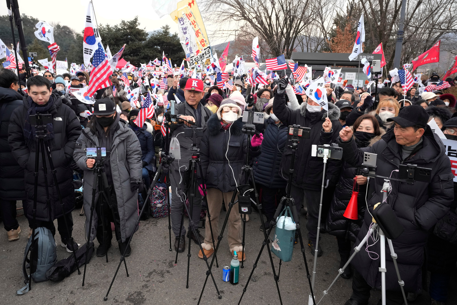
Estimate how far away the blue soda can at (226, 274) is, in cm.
352.3
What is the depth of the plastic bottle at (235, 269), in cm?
344.7
